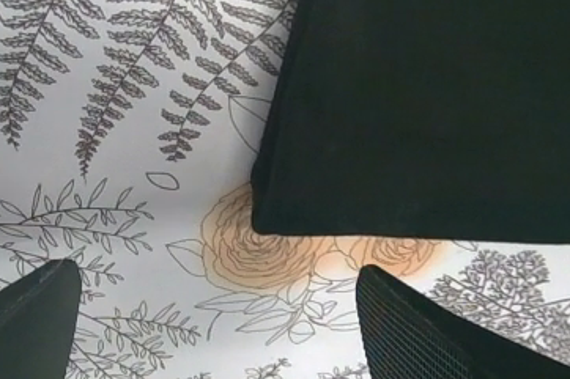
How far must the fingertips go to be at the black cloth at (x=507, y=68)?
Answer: 9.2 centimetres.
